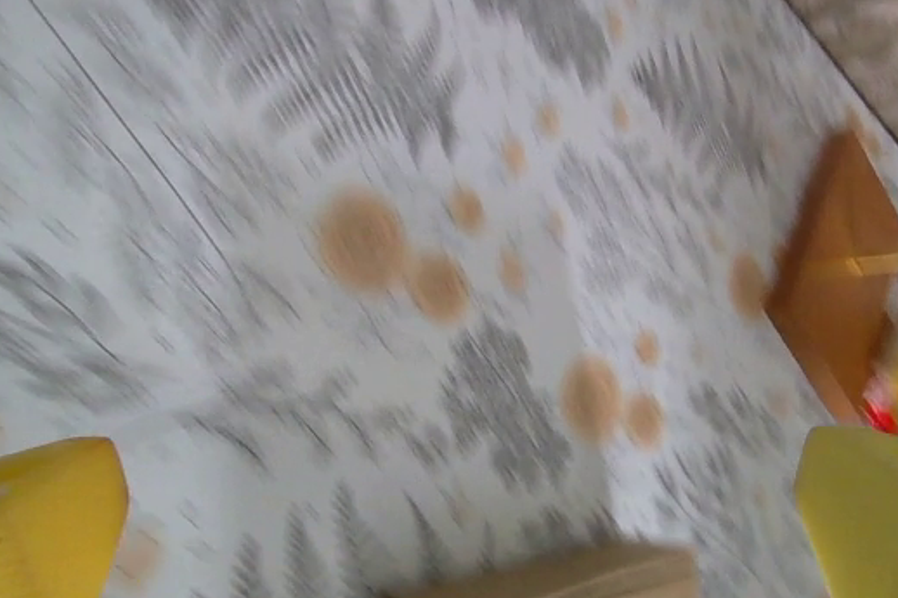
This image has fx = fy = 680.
- the box near (624, 586) z-depth (mm): 269
- the box near (624, 586) left-right relation to gripper: right
- Fingers up or down in cam image for the box near (624, 586): down
